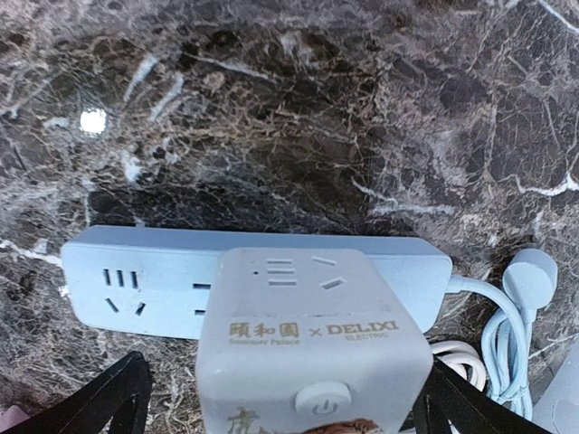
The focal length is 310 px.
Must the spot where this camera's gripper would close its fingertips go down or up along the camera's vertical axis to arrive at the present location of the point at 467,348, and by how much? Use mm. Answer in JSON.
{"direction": "down", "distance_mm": 37}

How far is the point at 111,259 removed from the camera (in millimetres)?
111

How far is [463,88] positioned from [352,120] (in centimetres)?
6.3

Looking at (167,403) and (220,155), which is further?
(167,403)

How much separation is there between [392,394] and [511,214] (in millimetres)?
148

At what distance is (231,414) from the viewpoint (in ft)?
0.20

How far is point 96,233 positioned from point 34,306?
9.4 centimetres

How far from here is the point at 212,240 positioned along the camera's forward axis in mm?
120

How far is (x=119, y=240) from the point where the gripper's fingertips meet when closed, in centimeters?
8.0

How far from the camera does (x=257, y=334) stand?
0.208 feet

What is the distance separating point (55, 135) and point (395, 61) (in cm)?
16.3

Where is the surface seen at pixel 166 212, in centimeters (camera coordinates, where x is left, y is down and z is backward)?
(5.2, -0.3, -13.5)

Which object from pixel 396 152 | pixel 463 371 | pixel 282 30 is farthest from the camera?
pixel 463 371

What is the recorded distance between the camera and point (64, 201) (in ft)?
0.42

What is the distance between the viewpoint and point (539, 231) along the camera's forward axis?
0.16 m

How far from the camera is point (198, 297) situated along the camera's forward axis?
0.12 meters

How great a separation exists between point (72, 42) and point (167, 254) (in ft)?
0.36

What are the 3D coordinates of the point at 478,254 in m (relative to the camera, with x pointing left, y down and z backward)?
(-0.115, 0.022, -0.156)

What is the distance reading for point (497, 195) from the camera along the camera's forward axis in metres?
0.14

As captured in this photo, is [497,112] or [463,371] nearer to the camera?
[497,112]

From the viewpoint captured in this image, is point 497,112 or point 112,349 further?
point 112,349

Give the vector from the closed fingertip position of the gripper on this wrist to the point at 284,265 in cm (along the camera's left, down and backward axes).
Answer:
(-0.1, -3.7, -0.1)

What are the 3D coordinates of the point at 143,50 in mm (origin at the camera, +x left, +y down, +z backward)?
(59, -72, -111)

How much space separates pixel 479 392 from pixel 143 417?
10.5 cm

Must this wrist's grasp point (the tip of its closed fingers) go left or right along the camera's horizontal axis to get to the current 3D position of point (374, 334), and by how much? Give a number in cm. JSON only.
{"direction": "right", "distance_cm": 2.1}

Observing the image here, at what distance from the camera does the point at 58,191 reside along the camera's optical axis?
127 millimetres

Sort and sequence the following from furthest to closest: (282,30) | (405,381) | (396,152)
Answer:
(396,152) → (282,30) → (405,381)
